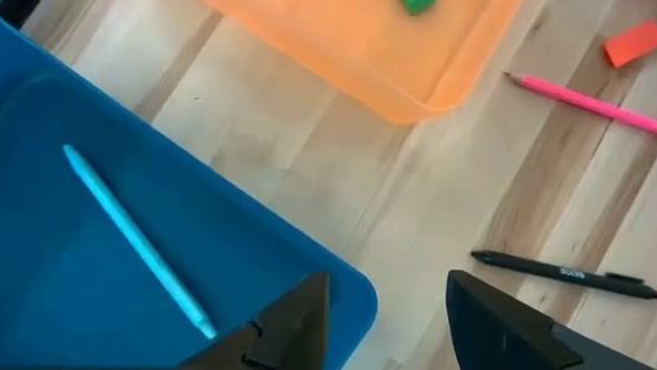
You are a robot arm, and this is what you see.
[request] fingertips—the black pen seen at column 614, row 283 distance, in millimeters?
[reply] 244 mm.
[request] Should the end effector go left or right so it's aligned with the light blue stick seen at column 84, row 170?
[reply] Left.
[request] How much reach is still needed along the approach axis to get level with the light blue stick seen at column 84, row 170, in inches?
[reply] 5.5 in.
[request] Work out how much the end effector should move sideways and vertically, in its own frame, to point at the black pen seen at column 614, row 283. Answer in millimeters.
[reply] Right 171 mm; down 82 mm.
